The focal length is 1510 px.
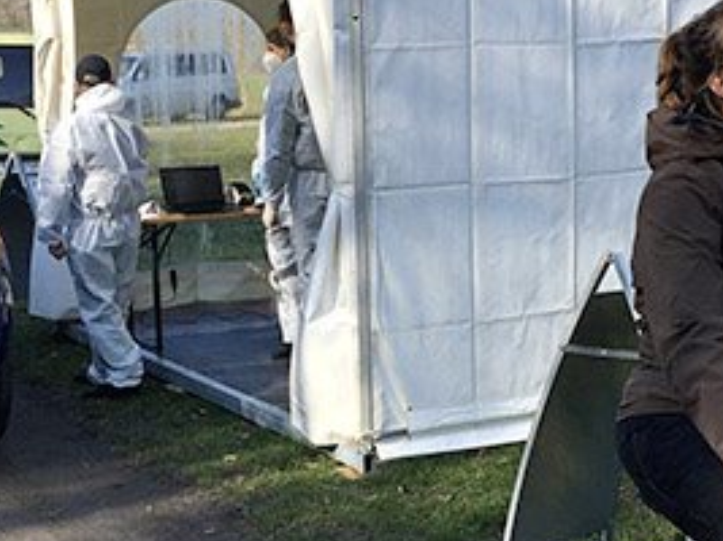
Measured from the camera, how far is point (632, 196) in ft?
25.1

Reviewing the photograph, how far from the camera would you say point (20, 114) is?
15927 mm

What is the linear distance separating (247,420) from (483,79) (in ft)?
7.40

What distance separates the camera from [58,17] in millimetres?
9955

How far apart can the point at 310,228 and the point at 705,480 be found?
6.01 meters

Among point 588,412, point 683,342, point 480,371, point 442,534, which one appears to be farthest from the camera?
point 480,371

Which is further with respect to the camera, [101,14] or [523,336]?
[101,14]

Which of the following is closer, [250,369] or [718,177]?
[718,177]

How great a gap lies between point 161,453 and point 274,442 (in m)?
0.56

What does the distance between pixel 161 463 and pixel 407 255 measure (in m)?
1.58

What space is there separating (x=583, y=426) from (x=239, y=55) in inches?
254

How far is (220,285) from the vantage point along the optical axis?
12.0 m

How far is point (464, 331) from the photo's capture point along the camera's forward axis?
7243 millimetres

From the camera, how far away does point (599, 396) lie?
16.3 feet

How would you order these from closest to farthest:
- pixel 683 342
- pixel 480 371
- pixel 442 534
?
pixel 683 342
pixel 442 534
pixel 480 371

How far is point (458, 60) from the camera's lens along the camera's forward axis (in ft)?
23.1

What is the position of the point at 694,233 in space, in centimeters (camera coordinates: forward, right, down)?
(281, 62, -7)

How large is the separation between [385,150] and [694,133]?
13.2ft

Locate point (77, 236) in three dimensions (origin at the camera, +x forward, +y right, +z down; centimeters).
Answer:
(876, -163, -19)

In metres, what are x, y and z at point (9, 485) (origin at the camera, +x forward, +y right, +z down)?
(7.04, -1.63, 1.00)

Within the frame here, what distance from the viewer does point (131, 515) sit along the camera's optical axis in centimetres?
656

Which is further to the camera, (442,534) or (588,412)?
(442,534)

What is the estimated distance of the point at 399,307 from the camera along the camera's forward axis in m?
7.05
